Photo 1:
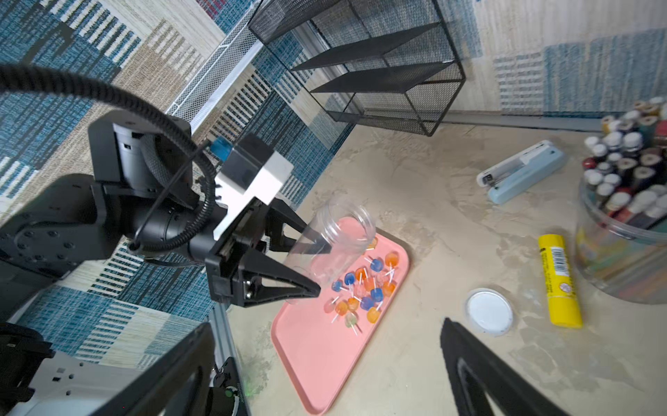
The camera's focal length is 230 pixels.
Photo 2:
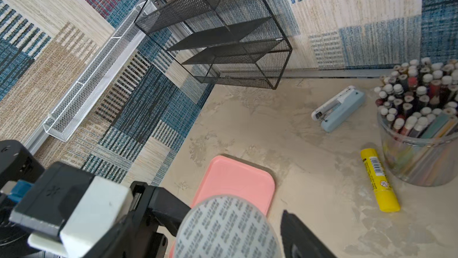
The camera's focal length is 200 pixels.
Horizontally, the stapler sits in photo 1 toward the right.
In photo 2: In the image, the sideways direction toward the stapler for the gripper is right.
